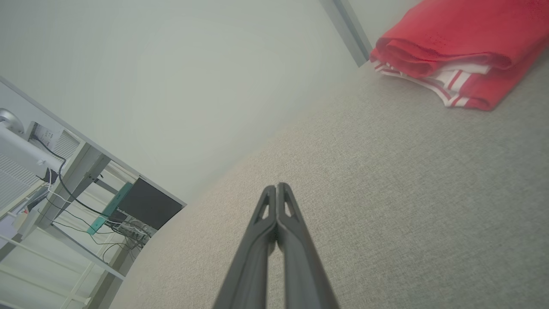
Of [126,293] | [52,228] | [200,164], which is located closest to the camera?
[126,293]

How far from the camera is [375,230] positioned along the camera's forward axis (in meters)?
0.19

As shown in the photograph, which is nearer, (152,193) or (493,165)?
(493,165)

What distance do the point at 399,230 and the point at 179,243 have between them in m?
0.48

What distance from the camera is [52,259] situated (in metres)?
1.73

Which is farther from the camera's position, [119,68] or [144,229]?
[144,229]

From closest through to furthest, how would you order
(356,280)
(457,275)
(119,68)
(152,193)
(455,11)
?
(457,275)
(356,280)
(455,11)
(119,68)
(152,193)

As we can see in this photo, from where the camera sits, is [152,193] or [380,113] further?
[152,193]

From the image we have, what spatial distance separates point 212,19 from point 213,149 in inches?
17.83

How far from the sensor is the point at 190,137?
85.7 cm

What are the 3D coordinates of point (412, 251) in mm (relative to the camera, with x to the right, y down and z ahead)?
(110, 64, 163)

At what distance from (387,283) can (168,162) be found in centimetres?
94.7

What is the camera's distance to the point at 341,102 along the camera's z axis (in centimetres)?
36.1

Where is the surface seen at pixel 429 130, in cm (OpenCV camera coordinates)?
(15.7, -4.1, 20.9)

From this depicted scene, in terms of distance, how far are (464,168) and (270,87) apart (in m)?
0.67

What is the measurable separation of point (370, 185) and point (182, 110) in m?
0.77

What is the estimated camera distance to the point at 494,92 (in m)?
0.18

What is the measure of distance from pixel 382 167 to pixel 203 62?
2.290 ft

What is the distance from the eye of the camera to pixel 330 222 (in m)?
0.22

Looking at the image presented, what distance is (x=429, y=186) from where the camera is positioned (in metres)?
0.18

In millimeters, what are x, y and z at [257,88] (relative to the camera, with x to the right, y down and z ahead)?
(-55, -295, 748)

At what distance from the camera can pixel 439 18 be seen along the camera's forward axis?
0.23 m

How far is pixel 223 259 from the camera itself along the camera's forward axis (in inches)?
12.76
